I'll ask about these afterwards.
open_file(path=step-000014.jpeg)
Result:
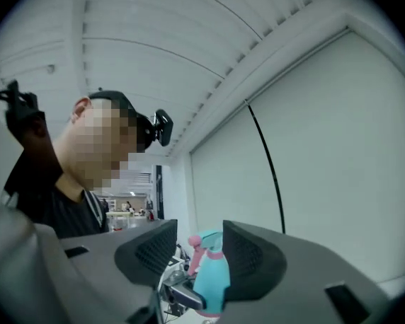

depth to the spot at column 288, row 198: 2.7 ft
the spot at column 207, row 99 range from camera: 5.4 ft
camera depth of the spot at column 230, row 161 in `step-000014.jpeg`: 5.1 ft
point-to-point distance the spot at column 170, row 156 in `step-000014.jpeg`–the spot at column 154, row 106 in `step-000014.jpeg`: 6.1 ft
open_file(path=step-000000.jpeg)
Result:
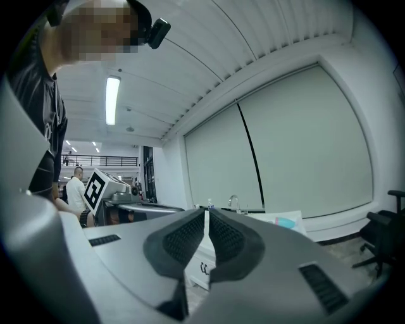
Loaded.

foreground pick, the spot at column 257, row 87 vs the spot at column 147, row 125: the spot at column 257, row 87
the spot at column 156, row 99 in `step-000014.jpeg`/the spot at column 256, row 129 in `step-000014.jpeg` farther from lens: the spot at column 156, row 99 in `step-000014.jpeg`
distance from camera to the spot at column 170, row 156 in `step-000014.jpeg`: 10.7 ft
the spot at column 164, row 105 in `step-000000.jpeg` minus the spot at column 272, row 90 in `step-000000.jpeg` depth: 2.4 ft
